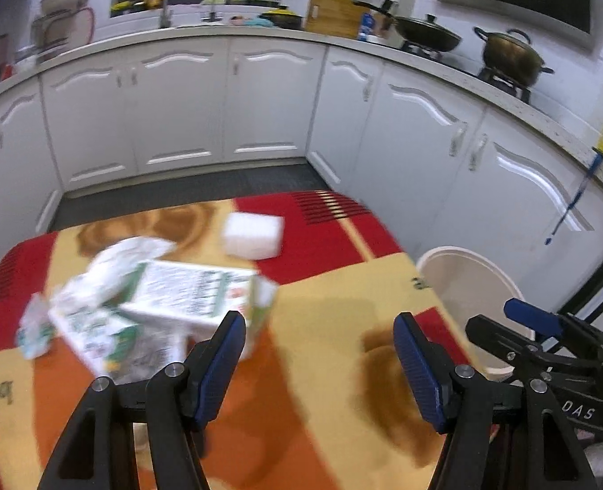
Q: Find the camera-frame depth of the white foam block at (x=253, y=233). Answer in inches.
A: Somewhere near 10.7 in.
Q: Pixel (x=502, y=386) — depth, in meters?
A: Somewhere near 0.062 m.
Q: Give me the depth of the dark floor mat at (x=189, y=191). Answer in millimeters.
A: 1215 mm, roughly.
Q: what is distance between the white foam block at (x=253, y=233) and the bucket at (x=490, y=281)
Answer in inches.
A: Straight line: 18.7 in.
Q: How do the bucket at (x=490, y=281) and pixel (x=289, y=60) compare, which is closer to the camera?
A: The bucket at (x=490, y=281).
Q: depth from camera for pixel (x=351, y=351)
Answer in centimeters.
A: 22.4 cm or so.
